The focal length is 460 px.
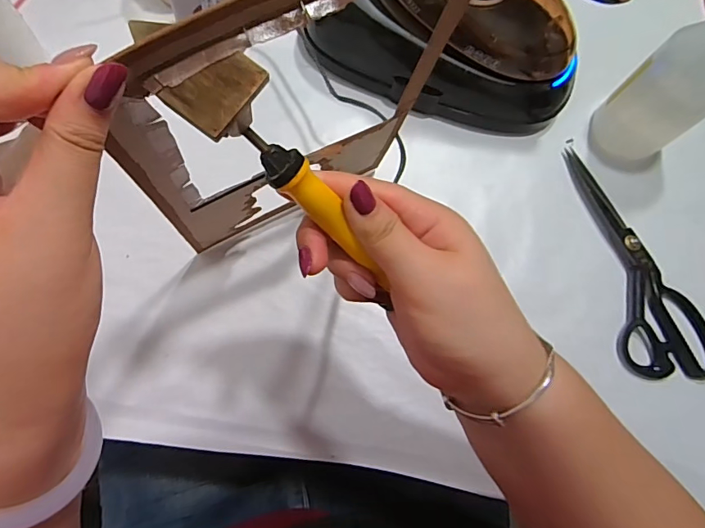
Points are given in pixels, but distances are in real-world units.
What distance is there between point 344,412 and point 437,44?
1.029 ft

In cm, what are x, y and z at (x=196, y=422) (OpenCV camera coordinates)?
(-14.2, 14.1, 40.8)

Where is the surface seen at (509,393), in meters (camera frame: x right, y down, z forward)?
(0.075, 0.062, 0.240)

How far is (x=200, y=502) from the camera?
1.651 ft

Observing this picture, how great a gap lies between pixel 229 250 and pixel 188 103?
29.2 centimetres

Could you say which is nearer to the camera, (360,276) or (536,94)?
(360,276)

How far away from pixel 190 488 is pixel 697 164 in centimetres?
64.7

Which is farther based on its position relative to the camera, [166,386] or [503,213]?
[503,213]

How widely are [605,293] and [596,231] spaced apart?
64mm

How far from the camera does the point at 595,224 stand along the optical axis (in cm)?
50.5

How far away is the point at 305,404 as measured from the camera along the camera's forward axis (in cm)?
42.7

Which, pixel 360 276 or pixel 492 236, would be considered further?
pixel 492 236

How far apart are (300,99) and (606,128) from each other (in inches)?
13.01

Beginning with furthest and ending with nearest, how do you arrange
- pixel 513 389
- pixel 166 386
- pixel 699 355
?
pixel 699 355 → pixel 166 386 → pixel 513 389

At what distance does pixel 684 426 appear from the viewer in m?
0.468

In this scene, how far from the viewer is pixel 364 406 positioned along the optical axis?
0.435 metres

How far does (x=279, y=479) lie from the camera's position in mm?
497

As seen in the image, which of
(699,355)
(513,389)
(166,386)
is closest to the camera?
(513,389)

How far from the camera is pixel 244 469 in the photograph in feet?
1.692

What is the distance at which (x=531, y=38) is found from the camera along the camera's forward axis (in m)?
0.480

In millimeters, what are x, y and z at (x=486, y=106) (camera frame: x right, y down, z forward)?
(142, -173, 509)

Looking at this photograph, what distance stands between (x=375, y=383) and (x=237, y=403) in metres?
0.127

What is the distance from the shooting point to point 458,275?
0.740 ft
